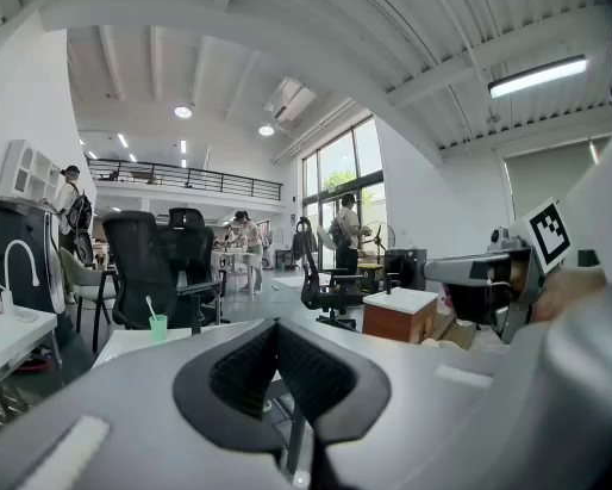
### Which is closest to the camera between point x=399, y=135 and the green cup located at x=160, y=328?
The green cup located at x=160, y=328

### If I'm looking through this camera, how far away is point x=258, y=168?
645.8 centimetres

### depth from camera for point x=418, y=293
153.8 centimetres

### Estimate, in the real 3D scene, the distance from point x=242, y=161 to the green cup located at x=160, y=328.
674.8 centimetres

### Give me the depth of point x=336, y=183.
549.9 centimetres

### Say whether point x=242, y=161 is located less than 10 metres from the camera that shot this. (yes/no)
Yes

